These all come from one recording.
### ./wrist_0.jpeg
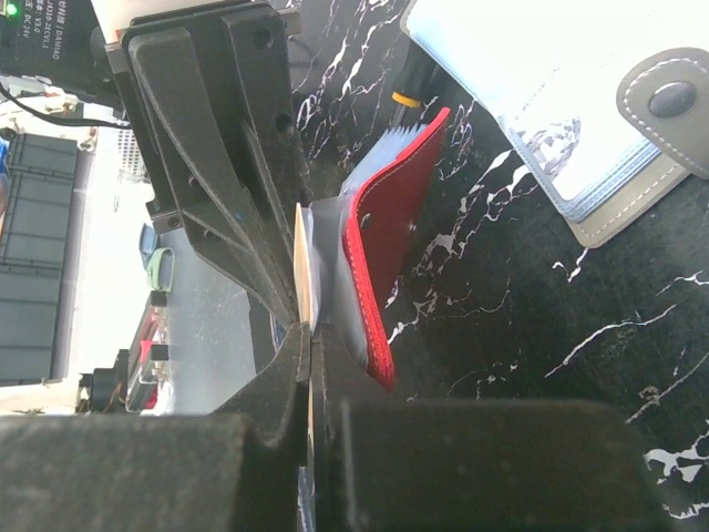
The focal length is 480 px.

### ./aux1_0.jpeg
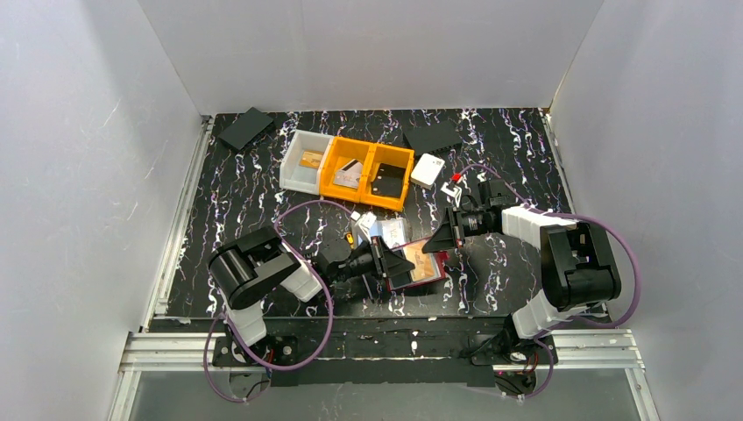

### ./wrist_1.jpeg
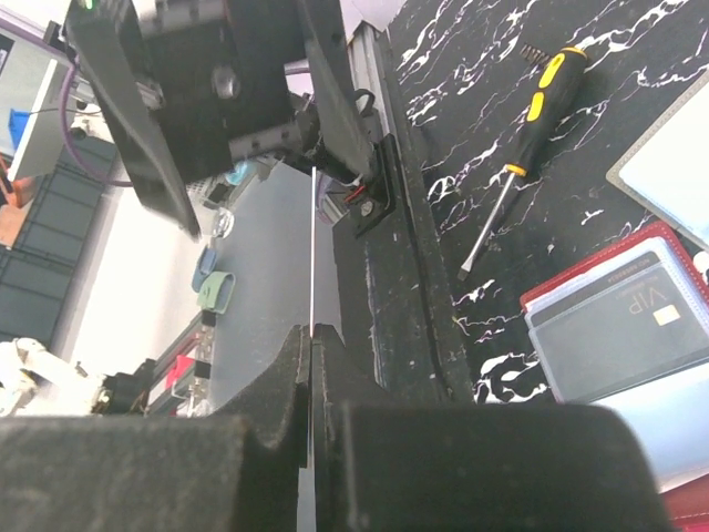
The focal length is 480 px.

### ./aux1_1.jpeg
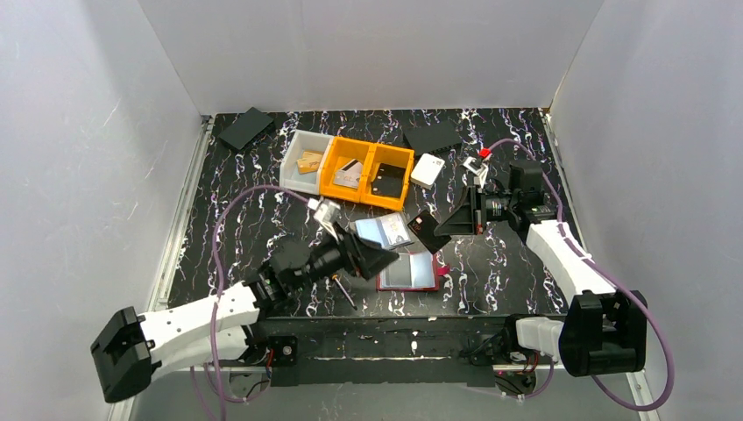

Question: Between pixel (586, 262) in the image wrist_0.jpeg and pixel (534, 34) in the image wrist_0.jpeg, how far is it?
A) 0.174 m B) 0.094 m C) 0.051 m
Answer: B) 0.094 m

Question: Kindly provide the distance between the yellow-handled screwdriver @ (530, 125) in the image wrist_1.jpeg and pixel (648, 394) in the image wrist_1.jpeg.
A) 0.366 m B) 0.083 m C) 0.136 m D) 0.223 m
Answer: D) 0.223 m

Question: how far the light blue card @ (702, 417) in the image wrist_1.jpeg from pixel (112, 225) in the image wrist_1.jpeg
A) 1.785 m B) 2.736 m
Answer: B) 2.736 m

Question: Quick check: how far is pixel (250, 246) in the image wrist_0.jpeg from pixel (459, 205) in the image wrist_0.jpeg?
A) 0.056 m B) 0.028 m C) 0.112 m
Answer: C) 0.112 m

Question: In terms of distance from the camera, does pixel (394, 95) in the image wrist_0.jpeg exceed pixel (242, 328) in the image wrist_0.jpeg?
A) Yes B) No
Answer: B) No

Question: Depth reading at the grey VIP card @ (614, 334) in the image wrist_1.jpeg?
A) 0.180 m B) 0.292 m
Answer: B) 0.292 m

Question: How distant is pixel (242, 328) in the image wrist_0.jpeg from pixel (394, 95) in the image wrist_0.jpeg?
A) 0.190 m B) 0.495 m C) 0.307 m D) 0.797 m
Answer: C) 0.307 m

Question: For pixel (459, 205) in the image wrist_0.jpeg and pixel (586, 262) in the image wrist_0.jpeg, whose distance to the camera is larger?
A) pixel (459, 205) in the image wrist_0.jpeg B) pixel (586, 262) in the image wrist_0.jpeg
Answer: A) pixel (459, 205) in the image wrist_0.jpeg

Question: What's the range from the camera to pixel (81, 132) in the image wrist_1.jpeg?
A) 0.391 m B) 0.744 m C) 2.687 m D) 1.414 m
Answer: D) 1.414 m

